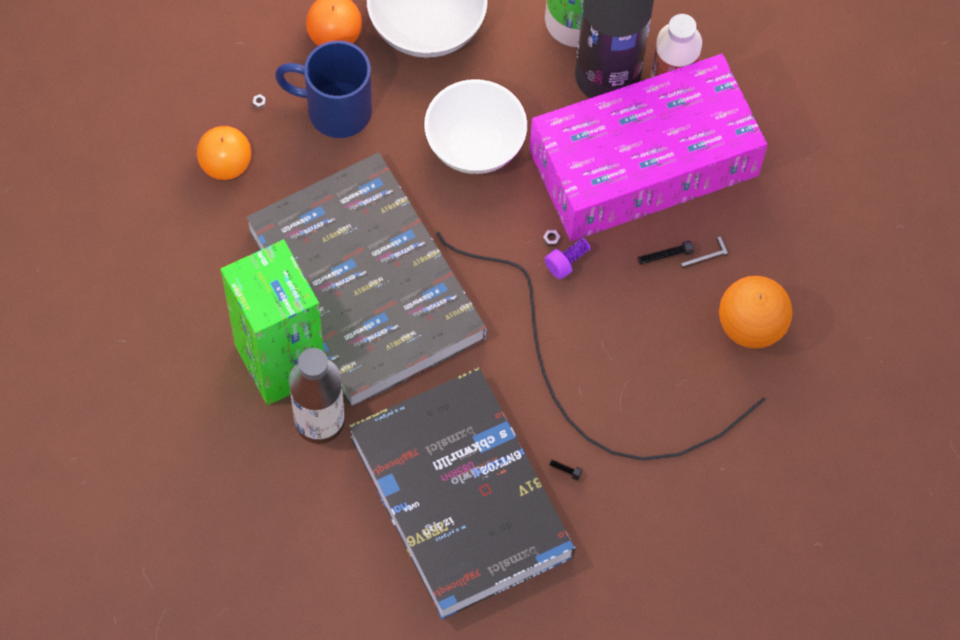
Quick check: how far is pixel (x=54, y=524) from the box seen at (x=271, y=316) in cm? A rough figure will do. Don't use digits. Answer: Thirty-five centimetres.
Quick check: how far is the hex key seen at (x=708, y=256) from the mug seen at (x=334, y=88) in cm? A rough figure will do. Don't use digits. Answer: Forty-seven centimetres.
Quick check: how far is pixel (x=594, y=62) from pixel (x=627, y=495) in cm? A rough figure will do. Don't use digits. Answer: Forty-nine centimetres.
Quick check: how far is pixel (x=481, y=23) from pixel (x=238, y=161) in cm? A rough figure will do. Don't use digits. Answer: Thirty-two centimetres.
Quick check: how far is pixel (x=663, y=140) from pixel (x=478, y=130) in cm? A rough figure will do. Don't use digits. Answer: Twenty-two centimetres.
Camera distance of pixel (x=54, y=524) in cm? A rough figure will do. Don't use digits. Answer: Two hundred fifty-three centimetres.
